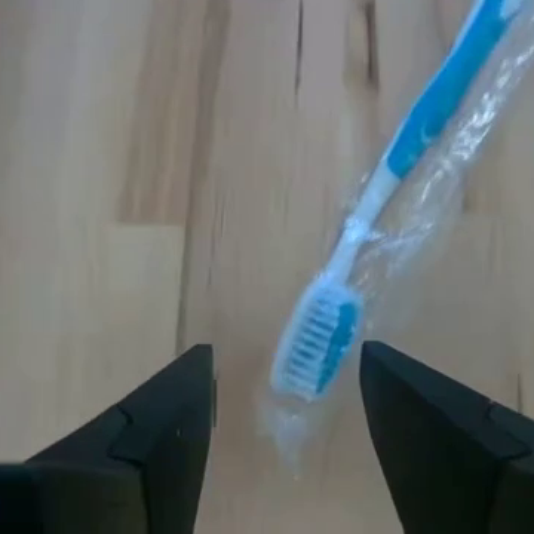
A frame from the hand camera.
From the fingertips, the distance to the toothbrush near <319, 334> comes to 16mm.
